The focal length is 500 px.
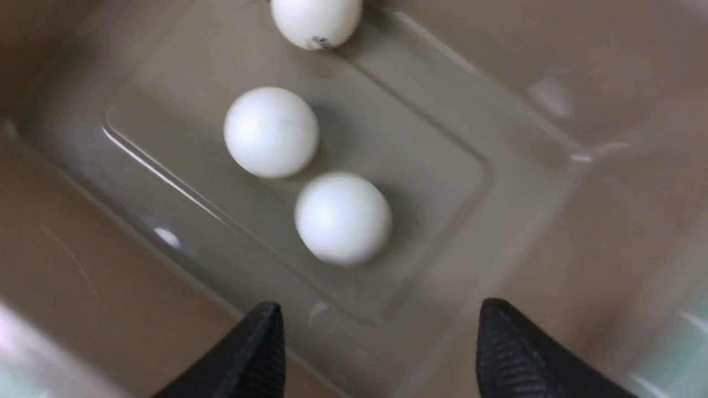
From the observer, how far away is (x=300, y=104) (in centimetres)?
22.0

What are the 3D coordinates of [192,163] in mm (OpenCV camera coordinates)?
(-82, -21, 239)

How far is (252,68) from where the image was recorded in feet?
0.80

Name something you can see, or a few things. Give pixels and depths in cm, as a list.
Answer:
- balls (270, 131): 21.1 cm

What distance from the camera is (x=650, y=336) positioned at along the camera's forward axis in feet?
0.49

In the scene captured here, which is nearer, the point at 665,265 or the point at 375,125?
the point at 665,265

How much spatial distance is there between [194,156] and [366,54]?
0.10 m

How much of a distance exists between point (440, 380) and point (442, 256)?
0.184ft

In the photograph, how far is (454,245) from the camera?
240 mm

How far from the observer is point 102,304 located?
18.0cm

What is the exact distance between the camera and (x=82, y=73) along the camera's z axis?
241mm

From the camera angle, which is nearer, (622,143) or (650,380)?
(650,380)

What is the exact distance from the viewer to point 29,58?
22.9cm

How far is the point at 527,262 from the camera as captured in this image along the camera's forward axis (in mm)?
232

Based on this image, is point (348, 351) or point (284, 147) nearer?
point (284, 147)

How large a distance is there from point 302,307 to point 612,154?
15.7 cm

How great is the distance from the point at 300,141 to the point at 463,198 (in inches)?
3.27

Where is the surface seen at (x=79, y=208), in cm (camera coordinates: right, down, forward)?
(-12.9, 0.0, 22.9)
